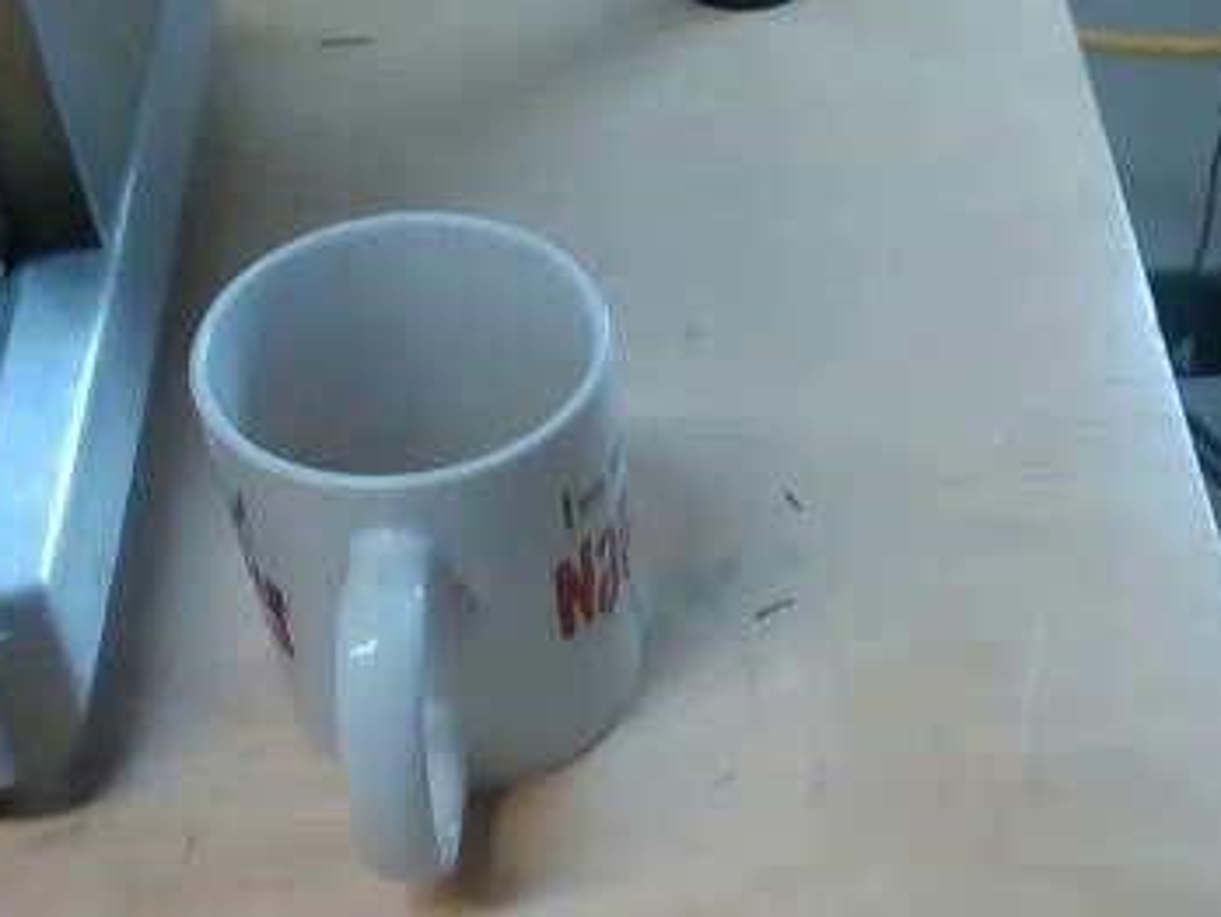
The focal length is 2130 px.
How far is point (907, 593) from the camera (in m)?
0.510
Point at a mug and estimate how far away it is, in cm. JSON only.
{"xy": [411, 488], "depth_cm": 39.8}
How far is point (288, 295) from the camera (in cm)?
44.4
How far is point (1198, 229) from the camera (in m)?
1.545
